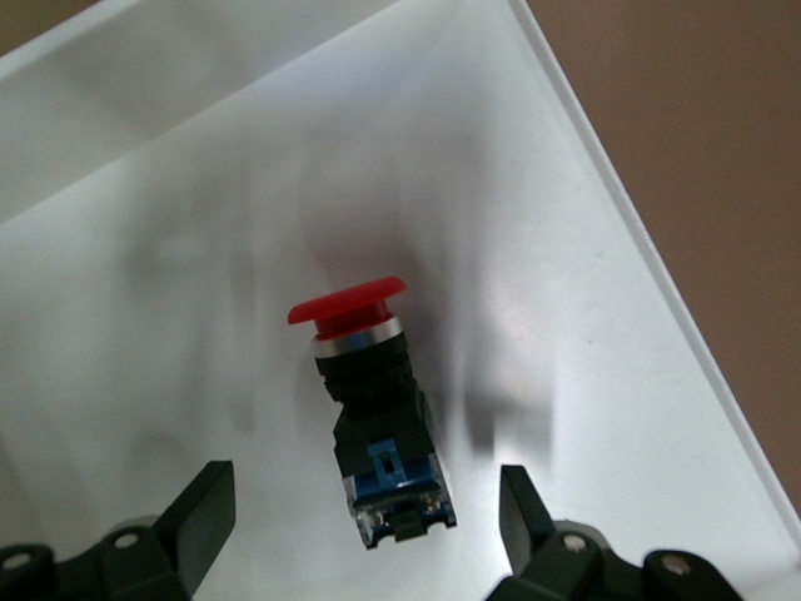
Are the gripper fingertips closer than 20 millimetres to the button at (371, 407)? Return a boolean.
False
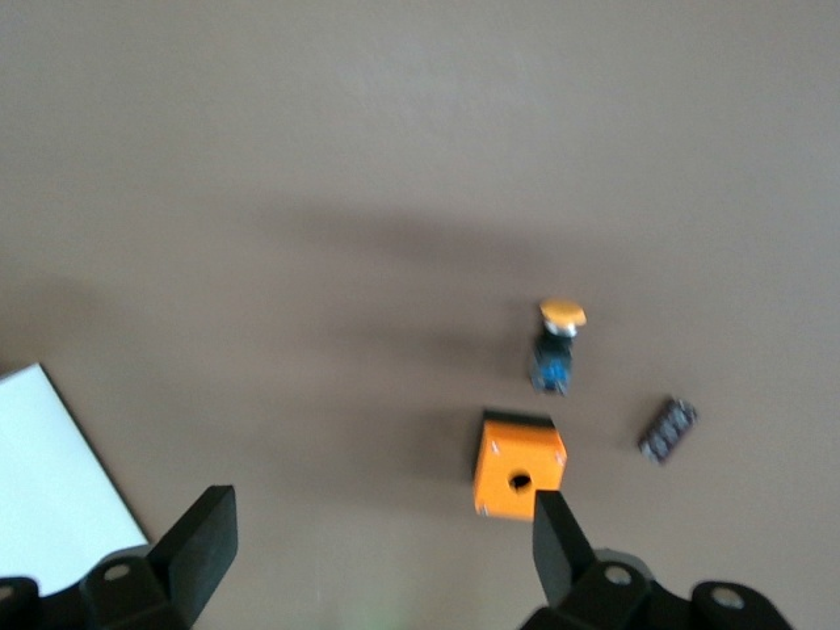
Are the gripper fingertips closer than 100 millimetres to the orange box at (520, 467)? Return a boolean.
False
